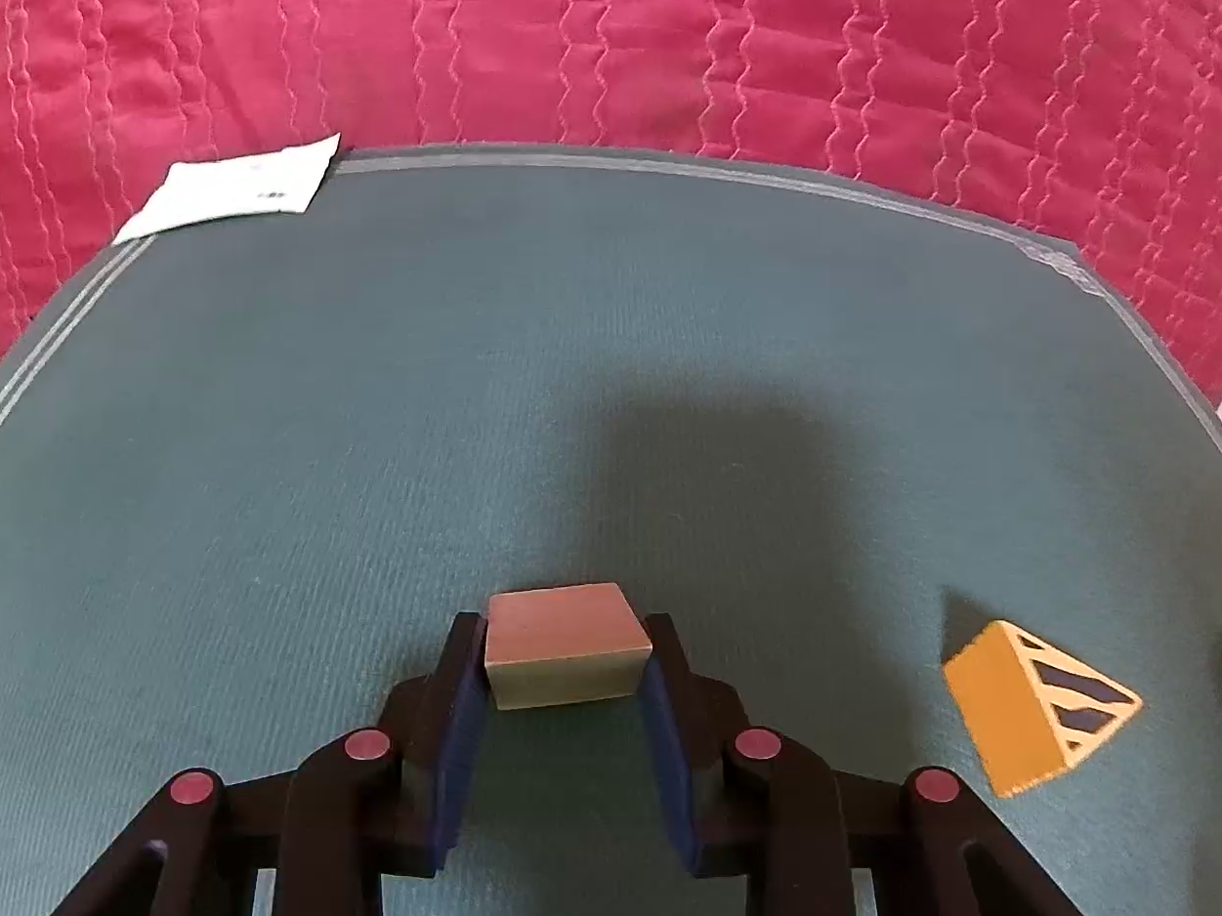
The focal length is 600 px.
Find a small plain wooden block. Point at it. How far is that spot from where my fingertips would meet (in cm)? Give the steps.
Where the fingertips would meet: at (568, 629), depth ≈ 13.1 cm
Small plain wooden block: at (572, 644), depth ≈ 10.9 cm
Ahead = object depth − fingertip depth = 10.9 − 13.1 = -2.2 cm
Right of the fingertips ≈ 0.1 cm
Down from the fingertips ≈ -0.3 cm
Straight-line distance = √(ahead² + right² + down²) = √((-2.2)² + 0.1² + (-0.3)²) = 2.2 cm
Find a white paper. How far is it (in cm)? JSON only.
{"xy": [279, 181], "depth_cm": 32.1}
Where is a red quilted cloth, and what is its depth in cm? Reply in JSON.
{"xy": [605, 9], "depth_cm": 31.3}
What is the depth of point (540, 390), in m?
0.20
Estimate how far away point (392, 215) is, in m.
0.29
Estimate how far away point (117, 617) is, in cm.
13.6
